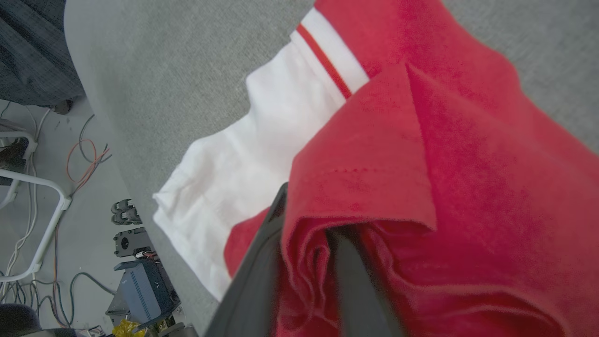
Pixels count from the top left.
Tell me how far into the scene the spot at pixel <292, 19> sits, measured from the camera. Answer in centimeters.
13.1 centimeters
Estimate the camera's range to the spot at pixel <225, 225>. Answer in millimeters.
140 millimeters
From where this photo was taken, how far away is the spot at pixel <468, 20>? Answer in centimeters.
9.6 centimeters
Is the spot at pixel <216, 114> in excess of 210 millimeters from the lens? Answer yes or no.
no
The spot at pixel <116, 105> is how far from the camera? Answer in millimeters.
212 millimeters
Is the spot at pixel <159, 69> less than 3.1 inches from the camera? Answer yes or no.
no
